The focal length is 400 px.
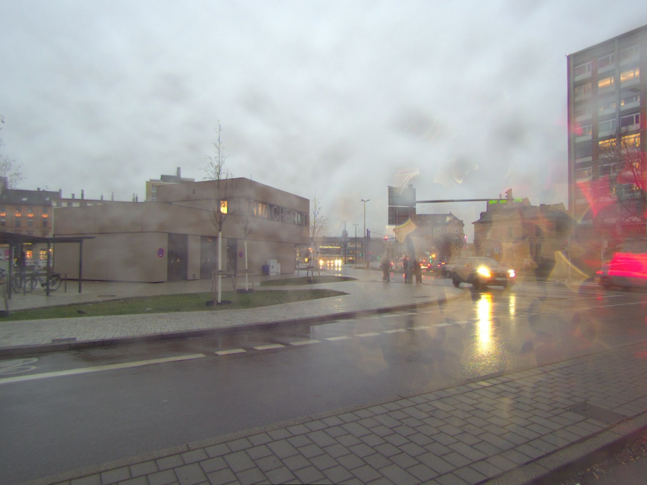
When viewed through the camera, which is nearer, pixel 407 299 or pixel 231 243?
pixel 407 299

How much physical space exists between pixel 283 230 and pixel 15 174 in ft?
88.0

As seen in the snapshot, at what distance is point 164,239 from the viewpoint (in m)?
23.2

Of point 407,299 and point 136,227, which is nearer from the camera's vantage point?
point 407,299

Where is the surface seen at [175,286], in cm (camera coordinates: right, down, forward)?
(-746, 214, 1965)

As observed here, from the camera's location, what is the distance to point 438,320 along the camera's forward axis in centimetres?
920

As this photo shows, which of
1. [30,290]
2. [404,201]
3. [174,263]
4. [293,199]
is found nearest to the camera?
[30,290]

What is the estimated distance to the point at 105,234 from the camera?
23.8m

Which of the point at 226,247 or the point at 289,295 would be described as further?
the point at 226,247

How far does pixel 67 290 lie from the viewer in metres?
17.4

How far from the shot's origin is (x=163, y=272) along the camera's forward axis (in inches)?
912

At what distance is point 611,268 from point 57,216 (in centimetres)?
3433

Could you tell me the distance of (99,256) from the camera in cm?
2406

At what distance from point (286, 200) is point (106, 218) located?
17.5 m

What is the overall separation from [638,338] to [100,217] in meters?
25.9

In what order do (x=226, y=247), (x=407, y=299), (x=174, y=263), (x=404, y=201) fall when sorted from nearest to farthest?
1. (x=407, y=299)
2. (x=174, y=263)
3. (x=404, y=201)
4. (x=226, y=247)

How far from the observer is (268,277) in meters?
27.4

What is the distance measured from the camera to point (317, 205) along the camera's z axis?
2642 cm

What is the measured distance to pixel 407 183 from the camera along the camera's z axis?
1034 inches

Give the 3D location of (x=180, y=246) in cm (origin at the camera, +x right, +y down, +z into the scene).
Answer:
(-910, 26, 2484)

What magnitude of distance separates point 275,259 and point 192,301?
70.0 feet

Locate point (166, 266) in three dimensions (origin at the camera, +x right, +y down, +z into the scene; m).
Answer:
(-9.21, 1.33, 22.88)

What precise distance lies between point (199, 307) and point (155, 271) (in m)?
13.0
